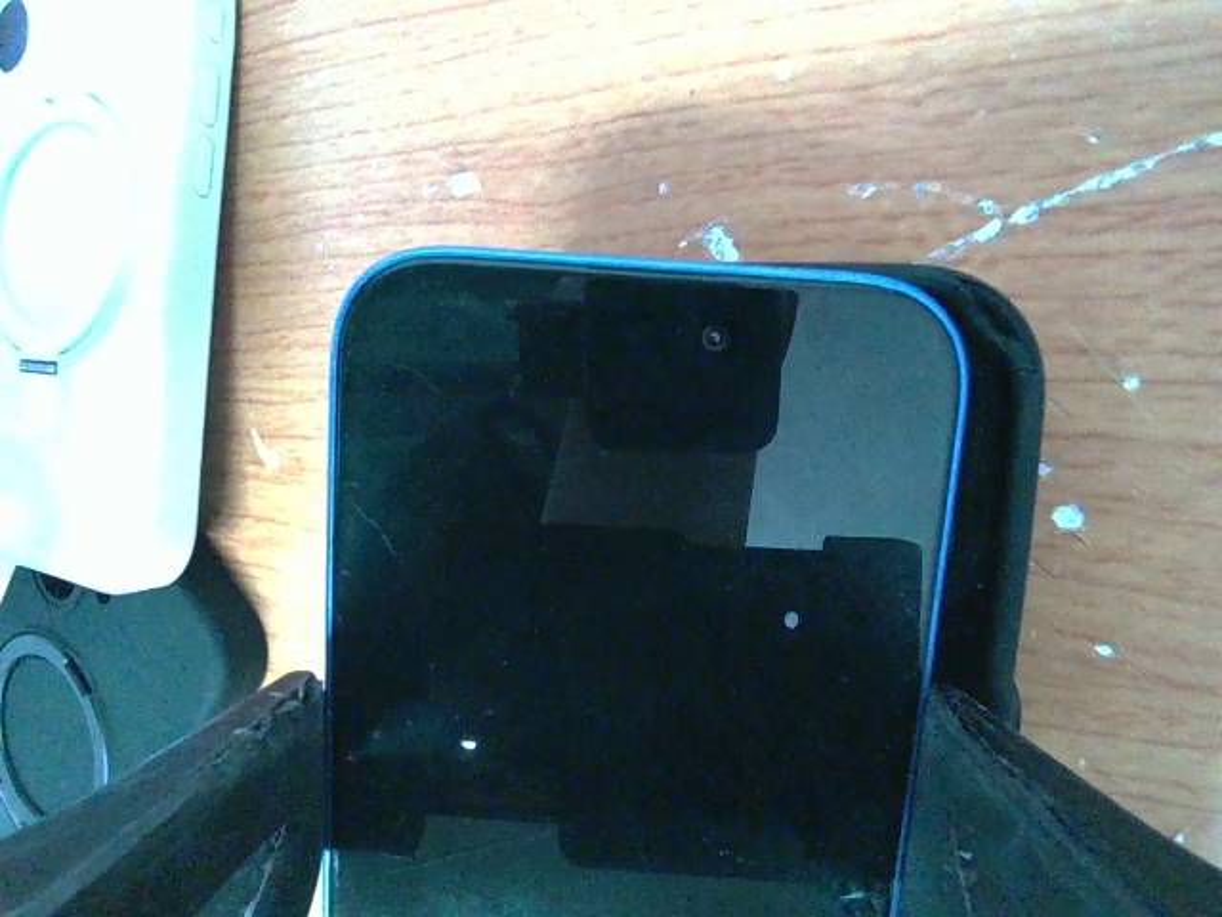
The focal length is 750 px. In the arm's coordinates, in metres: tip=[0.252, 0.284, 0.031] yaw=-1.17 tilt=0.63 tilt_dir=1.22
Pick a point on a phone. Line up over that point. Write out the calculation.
Phone: pixel (642, 495)
Spot straight below the gripper: (621, 709)
Error right in the picture ≈ 0.007 m
Error up in the picture ≈ 0.029 m
Picture right, in the arm's axes = (cos(yaw), sin(yaw)) = (cos(-1.17), sin(-1.17)) = (0.390, -0.921)
Picture up, in the arm's axes = (-sin(yaw), cos(yaw)) = (0.921, 0.390)
Move = error right · picture right + error up · picture up = 0.007 · (0.390, -0.921) + 0.029 · (0.921, 0.390) = (0.029, 0.005) m
Target = tip + move = (0.252, 0.284) + (0.029, 0.005) = (0.281, 0.289) m
Distance to move = √(0.029² + 0.005²) = 0.029 m
Lined up before the move (within 0.02 m)? 0.029 ≥ 0.02, so no
